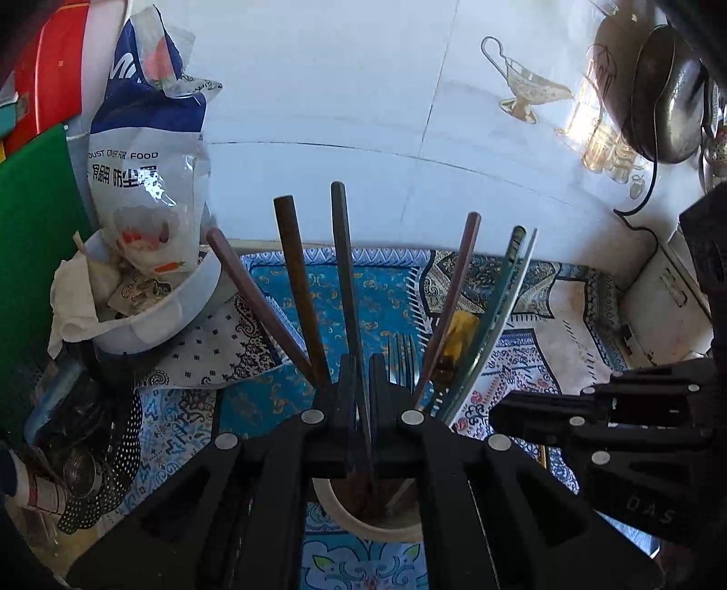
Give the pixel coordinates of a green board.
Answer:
(32,250)

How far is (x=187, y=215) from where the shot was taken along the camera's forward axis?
0.586 feet

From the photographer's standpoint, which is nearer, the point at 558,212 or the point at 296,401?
the point at 296,401

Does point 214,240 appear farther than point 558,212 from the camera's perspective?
No

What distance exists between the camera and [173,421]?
19.9 cm

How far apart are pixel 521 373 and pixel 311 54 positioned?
0.421 meters

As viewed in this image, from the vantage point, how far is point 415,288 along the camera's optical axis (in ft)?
1.232

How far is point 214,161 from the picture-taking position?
0.248m

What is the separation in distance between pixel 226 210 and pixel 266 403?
221 millimetres

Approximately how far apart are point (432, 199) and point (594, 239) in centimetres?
31.2

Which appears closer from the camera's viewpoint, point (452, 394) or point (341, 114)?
point (452, 394)

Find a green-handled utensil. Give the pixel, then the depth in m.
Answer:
(509, 282), 0.129 m

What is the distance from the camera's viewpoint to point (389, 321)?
1.088ft

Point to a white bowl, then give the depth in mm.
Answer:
(150, 318), 163 mm

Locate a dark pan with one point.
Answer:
(668,100)

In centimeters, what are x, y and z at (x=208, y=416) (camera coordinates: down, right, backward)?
(11.7, -14.6, -21.3)

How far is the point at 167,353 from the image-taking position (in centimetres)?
21.2

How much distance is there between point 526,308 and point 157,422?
1.671 ft

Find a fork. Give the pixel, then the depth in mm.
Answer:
(402, 359), 298 mm

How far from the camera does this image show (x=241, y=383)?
0.246 metres

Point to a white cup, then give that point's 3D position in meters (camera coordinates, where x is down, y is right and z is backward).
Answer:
(332, 508), at (0.116, -0.017, -0.116)

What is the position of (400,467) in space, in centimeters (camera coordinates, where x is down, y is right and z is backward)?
(4.8, 1.0, -6.5)

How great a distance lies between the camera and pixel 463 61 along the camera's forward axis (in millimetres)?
187
